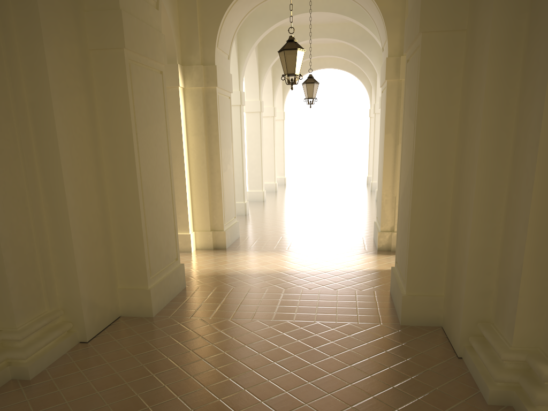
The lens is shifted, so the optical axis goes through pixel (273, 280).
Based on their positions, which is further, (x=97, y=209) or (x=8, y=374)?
(x=97, y=209)

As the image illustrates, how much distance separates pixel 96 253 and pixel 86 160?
1.19m

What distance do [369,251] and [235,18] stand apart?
596 cm

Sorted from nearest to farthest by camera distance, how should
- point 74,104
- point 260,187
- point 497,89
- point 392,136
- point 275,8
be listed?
1. point 497,89
2. point 74,104
3. point 392,136
4. point 275,8
5. point 260,187

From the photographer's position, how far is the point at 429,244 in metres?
6.02

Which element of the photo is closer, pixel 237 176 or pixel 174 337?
pixel 174 337

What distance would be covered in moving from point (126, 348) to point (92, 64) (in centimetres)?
362

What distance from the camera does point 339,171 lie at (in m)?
37.5

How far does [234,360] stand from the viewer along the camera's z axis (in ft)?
17.7

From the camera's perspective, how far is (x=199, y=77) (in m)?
9.99

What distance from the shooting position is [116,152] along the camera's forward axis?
6.25 m

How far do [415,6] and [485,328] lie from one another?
3.94 meters

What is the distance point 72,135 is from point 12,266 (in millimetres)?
1701

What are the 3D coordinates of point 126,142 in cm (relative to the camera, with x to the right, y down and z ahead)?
(-195, -182, 619)

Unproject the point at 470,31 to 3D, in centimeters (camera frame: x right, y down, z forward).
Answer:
(214, -271, 512)

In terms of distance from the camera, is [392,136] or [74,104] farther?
[392,136]

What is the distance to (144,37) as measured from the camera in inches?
250

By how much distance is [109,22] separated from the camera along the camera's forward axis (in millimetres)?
5758

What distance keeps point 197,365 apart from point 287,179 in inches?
1065

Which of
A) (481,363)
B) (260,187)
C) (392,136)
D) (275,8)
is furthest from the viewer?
(260,187)

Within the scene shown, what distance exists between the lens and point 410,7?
6293 mm

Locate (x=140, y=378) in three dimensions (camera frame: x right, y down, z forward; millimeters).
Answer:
(-1436, 1058, 5042)

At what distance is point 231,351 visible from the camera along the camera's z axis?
565 cm
